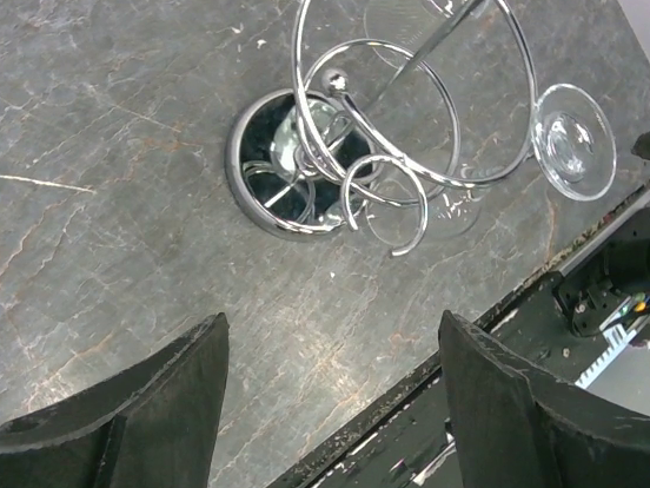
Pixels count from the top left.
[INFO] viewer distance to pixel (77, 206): 16.6 in
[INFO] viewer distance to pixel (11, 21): 16.8 in
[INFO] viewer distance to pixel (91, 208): 16.8 in
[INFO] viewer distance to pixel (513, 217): 22.5 in
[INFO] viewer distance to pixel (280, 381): 17.9 in
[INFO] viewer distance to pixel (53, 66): 17.0 in
